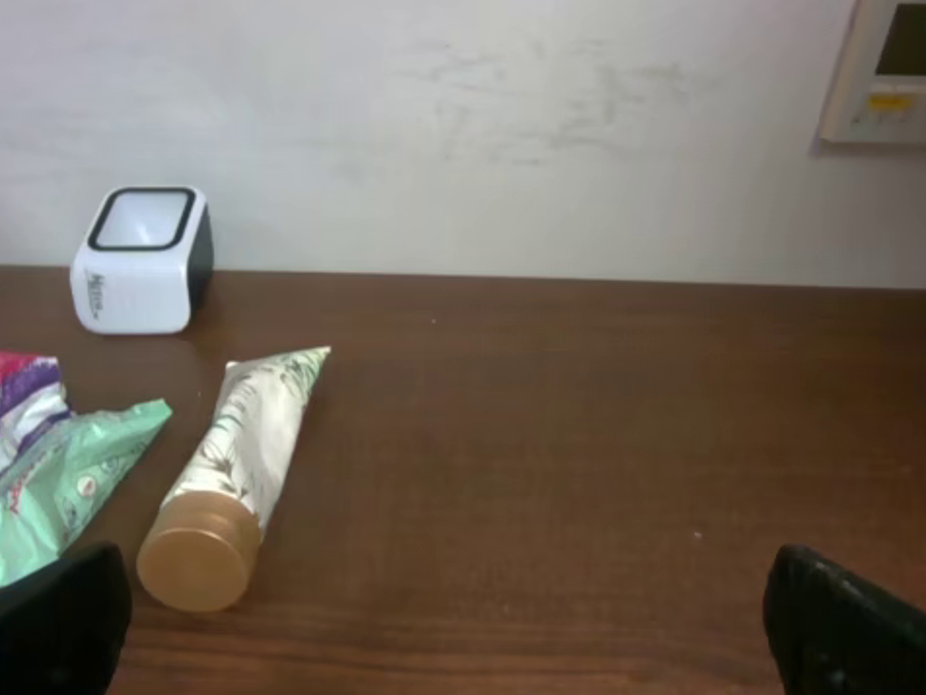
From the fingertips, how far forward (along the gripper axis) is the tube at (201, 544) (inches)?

5.4

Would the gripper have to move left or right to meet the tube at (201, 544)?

left

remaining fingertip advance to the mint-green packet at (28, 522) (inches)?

5.8

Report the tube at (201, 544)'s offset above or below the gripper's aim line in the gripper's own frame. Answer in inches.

down by 4.6

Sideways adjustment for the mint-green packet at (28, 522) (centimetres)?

left by 18.5

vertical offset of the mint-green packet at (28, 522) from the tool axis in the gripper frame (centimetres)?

down by 11.7

